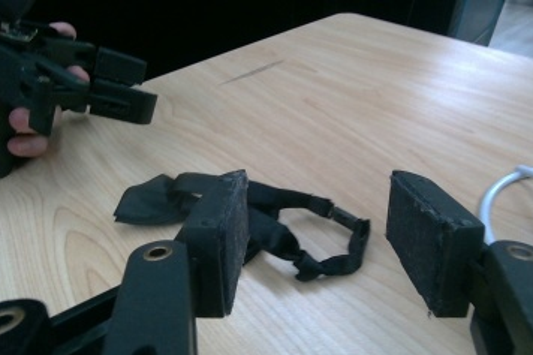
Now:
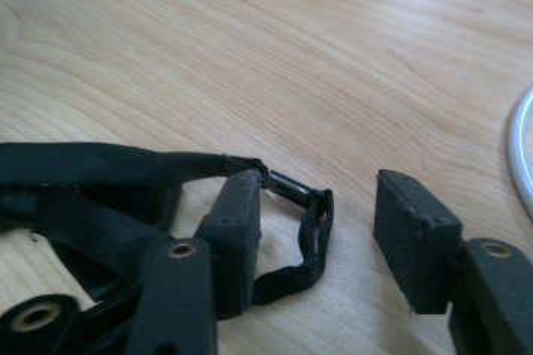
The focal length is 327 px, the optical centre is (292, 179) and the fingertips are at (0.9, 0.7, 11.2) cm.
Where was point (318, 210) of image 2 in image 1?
[361, 233]
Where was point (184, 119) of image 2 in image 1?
[279, 175]
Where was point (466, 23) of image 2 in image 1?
[462, 138]
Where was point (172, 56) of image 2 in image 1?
[270, 137]
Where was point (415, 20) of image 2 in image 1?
[428, 132]
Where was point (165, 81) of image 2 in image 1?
[266, 151]
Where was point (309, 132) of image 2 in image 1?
[356, 191]
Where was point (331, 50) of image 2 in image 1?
[372, 145]
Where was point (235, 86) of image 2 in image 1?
[310, 159]
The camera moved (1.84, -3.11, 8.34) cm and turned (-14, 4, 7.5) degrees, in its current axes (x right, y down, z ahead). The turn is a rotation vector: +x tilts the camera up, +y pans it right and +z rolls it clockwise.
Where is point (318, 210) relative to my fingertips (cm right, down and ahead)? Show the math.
Same point in image 1: (361, 233)
Lens distortion: small
Without the rotation = (361, 233) rotated by (14, -4, -7.5) degrees = (338, 145)
Shift in y = 145 − 210 = -65 px
Pixels from centre = 145 − 179 = -34 px
Depth = (focal length × move down − pixels from centre × move ahead) ÷ shift = (327 × (-3.11) − (-34) × 8.34) ÷ (-65) = (-1016.97 − (-283.56)) ÷ (-65) = -733.41 ÷ (-65) = 11.3 cm
Right of the camera = (x − centre x) × depth ÷ focal length = (318 − 292) × 11.3 ÷ 327 = 0.9 cm
Down from the camera = (y − centre y) × depth ÷ focal length = (210 − 179) × 11.3 ÷ 327 = 1.1 cm
From the fingertips = (right, down, depth) − fingertips = (0.9, 1.1, 11.3) − (0.9, 0.7, 11.2) = (0.0, 0.4, 0.1) cm
Between the fingers? yes
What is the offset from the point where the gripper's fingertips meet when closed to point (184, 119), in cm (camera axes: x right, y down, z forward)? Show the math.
Same point in image 1: (279, 175)
Lens distortion: small
Without the rotation = (279, 175) rotated by (14, -4, -7.5) degrees = (249, 97)
Shift in x = 249 − 184 = 65 px
Pixels from centre = 249 − 292 = -43 px
Depth = (focal length × move right − pixels from centre × move ahead) ÷ shift = (327 × 1.84 − (-43) × 8.34) ÷ 65 = (601.68 − (-358.62)) ÷ 65 = 960.3 ÷ 65 = 14.8 cm
Right of the camera = (x − centre x) × depth ÷ focal length = (184 − 292) × 14.8 ÷ 327 = -4.9 cm
Down from the camera = (y − centre y) × depth ÷ focal length = (119 − 179) × 14.8 ÷ 327 = -2.7 cm
From the fingertips = (right, down, depth) − fingertips = (-4.9, -2.7, 14.8) − (0.9, 0.7, 11.2) = (-5.8, -3.4, 3.6) cm
Between the fingers? no
